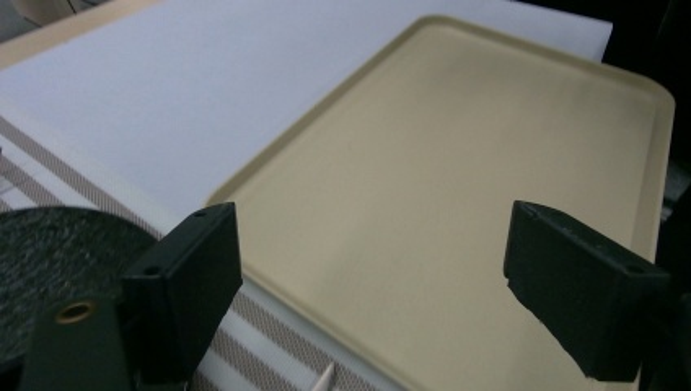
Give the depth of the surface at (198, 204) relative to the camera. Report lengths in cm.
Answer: The depth is 26.1 centimeters.
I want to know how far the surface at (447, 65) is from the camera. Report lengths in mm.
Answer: Roughly 381 millimeters from the viewpoint.
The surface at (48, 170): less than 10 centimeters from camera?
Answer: No
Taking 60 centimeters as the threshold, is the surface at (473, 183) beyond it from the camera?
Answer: No
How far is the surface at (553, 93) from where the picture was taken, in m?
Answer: The camera is 0.358 meters from the surface at (553, 93).
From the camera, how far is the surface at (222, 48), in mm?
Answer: Looks like 391 millimeters.
